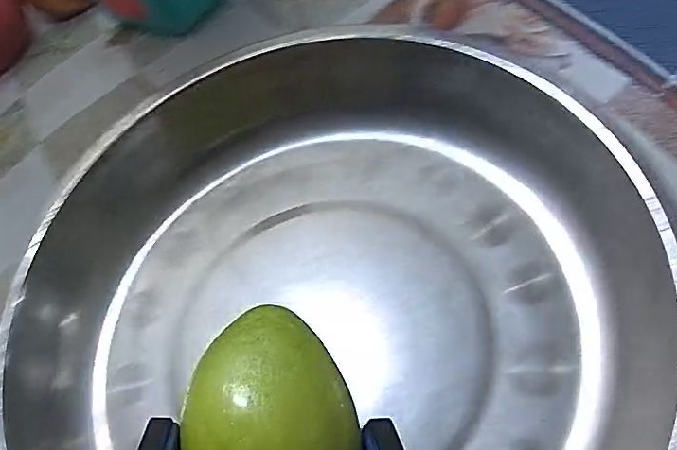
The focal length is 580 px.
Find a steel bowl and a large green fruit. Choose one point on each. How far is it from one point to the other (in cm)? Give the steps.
Steel bowl: pixel (469, 239), depth ≈ 19.2 cm
Large green fruit: pixel (269, 414), depth ≈ 10.7 cm
Gap across the image ≈ 8.0 cm
Depth gap = 19.2 - 10.7 = 8.5 cm
Total distance = √(gap across the image² + depth gap²) = √(8.0² + 8.5²) = 11.7 cm
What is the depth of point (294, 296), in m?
0.206
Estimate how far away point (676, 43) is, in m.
0.193
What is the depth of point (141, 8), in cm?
28.3
